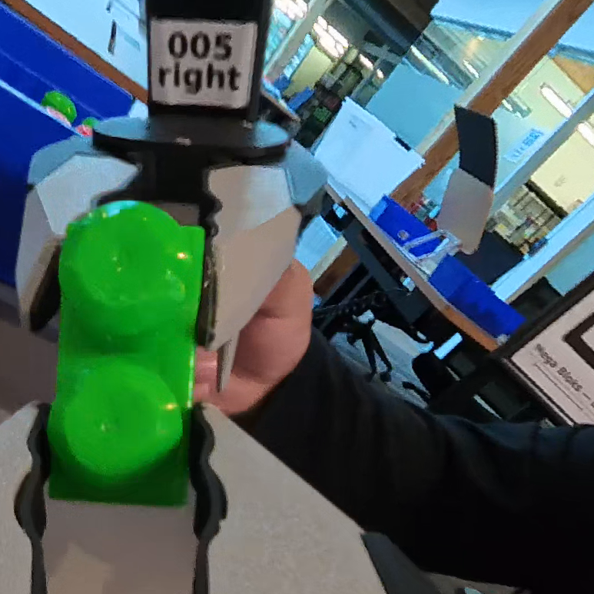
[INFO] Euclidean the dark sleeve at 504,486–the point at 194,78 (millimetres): 336
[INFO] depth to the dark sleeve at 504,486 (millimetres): 456
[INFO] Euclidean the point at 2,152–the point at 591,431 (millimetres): 422
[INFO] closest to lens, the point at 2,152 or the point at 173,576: point at 173,576
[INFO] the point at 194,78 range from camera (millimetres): 268
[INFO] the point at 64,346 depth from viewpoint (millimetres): 127
